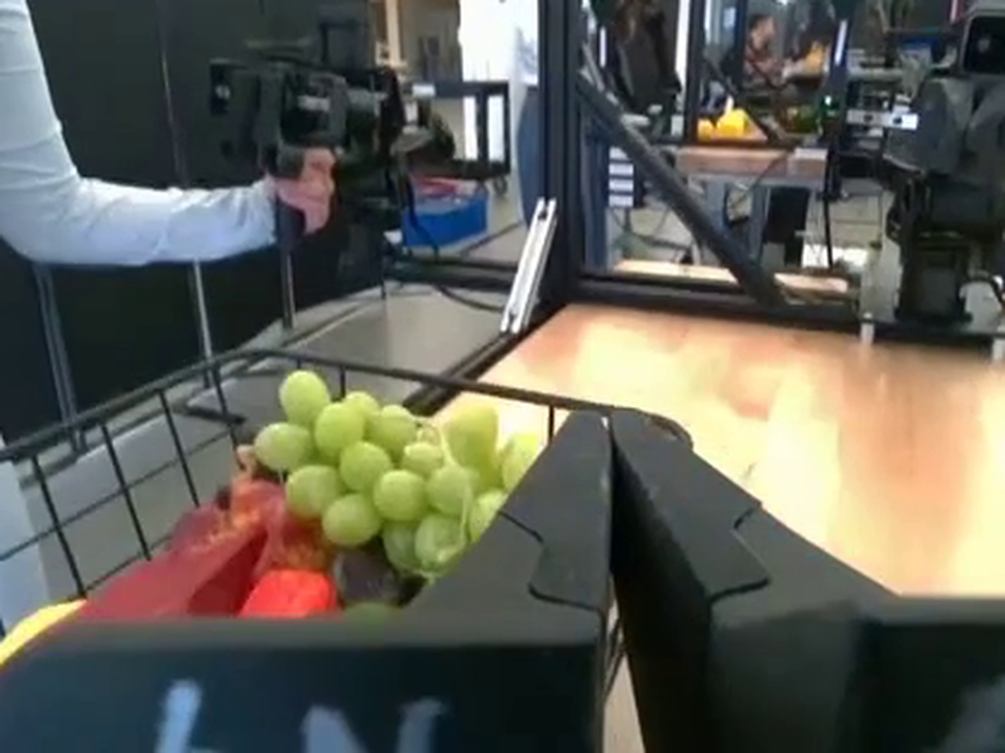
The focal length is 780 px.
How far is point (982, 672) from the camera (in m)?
0.035
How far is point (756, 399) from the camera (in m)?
0.596
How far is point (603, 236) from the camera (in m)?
0.866
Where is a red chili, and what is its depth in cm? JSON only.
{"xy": [293, 593], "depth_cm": 26.2}
